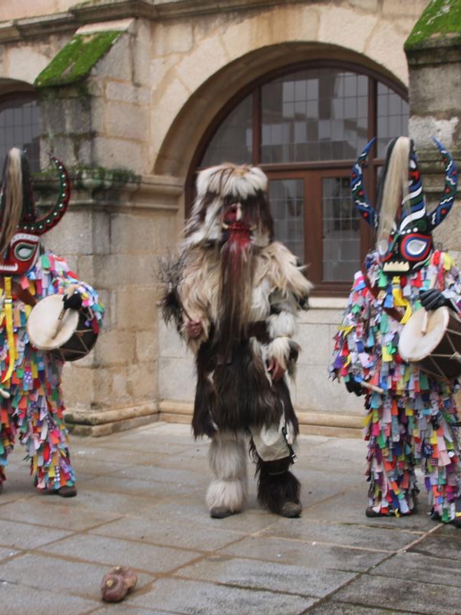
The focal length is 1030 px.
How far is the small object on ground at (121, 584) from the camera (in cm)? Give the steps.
Endpoints: (101, 584), (136, 584)
Actual size ≈ 16.1 cm
Size in the image = 136 − 101 = 35 px
Depth = focal length × actual size ÷ size in the image = 1030 × 16.1 ÷ 35 = 473.8 cm
